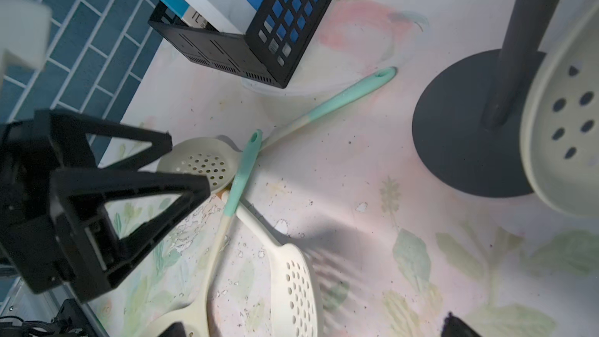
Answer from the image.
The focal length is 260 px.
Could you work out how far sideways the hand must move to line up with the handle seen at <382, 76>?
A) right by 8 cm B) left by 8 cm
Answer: A
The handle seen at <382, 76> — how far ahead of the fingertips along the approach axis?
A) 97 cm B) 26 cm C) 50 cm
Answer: B
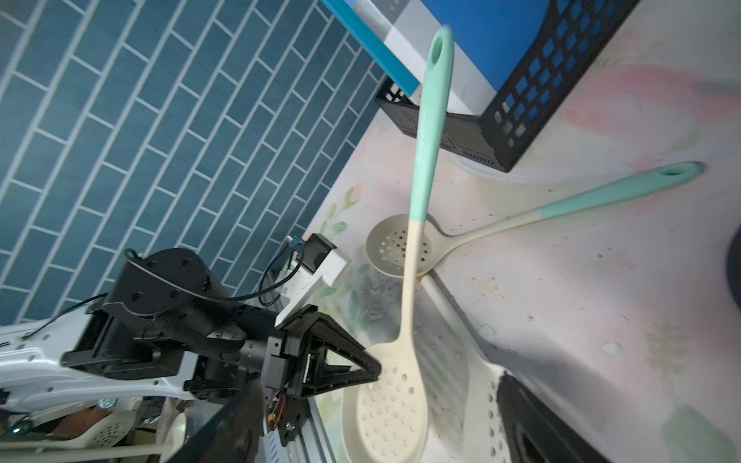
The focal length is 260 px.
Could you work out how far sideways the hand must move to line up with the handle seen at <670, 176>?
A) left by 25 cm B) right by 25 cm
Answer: B
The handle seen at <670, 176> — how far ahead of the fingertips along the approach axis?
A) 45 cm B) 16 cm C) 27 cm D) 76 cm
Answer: B
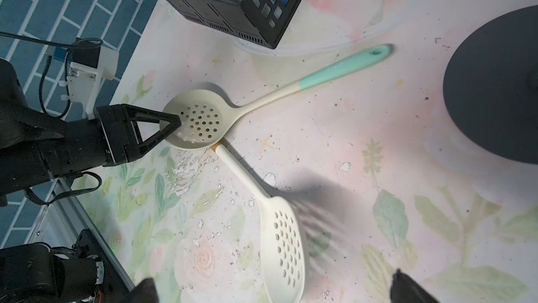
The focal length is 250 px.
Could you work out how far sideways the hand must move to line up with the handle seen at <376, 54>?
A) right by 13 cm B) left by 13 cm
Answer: A
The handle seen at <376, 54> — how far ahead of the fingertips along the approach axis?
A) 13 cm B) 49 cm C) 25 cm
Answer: C
